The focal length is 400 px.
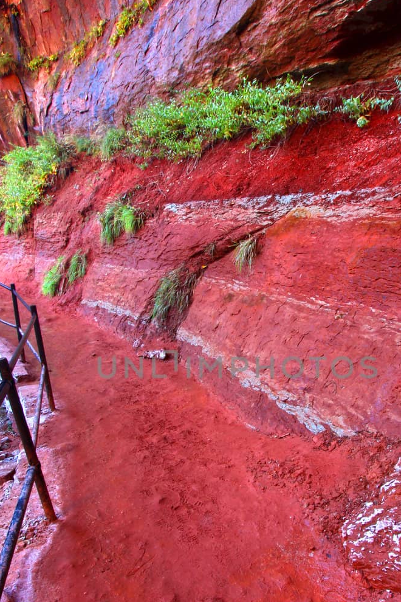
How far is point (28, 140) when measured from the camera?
604 inches

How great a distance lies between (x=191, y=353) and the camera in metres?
5.62

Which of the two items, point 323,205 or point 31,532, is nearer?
point 31,532

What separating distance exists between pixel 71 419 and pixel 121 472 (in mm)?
1203

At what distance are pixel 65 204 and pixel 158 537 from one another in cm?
945

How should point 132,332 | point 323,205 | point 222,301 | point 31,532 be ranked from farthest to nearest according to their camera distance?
1. point 132,332
2. point 222,301
3. point 323,205
4. point 31,532

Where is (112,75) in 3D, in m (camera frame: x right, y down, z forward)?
(-1.93, -4.95, 10.26)

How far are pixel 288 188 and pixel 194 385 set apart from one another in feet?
8.81

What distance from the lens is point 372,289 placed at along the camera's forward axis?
367 cm

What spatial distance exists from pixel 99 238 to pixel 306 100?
16.5 feet

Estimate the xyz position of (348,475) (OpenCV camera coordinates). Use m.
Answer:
(1.15, 1.35, 2.86)

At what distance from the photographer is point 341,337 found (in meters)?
3.72

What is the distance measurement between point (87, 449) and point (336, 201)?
11.7ft

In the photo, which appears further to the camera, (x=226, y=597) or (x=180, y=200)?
(x=180, y=200)

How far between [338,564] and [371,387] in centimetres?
150

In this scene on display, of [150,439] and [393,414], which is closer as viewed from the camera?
[393,414]

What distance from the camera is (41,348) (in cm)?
447

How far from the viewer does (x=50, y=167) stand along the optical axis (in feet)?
37.6

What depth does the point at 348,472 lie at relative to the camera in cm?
289

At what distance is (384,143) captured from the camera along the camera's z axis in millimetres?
4288

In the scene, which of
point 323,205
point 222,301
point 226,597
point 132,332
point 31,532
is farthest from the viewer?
point 132,332

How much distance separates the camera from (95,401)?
4854 millimetres

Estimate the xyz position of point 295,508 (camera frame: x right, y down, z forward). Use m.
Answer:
(0.71, 1.57, 2.77)
